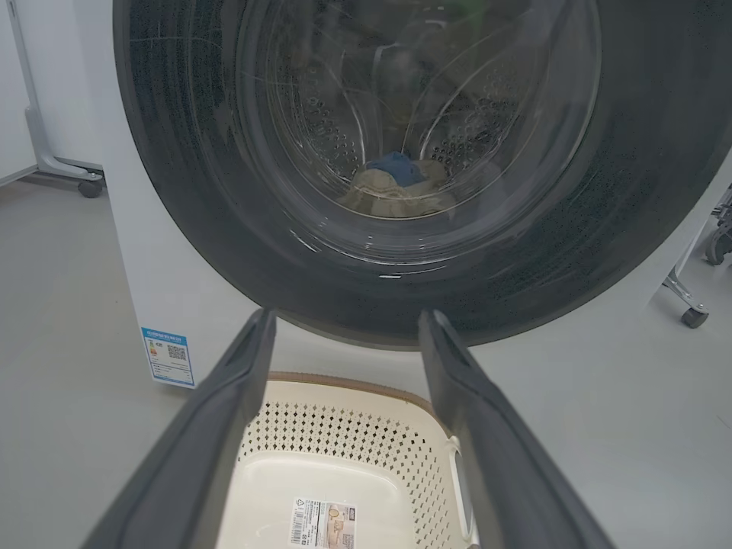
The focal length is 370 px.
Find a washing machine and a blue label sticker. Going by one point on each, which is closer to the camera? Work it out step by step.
Washing machine: pixel (557, 149), depth ≈ 32.3 cm
Blue label sticker: pixel (168, 353), depth ≈ 52.0 cm
Compare the depths: 32.3 < 52.0
Answer: washing machine
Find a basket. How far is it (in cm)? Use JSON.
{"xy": [344, 479], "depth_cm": 49.8}
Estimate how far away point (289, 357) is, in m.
0.484
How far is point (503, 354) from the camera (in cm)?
43.5
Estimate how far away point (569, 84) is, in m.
0.298
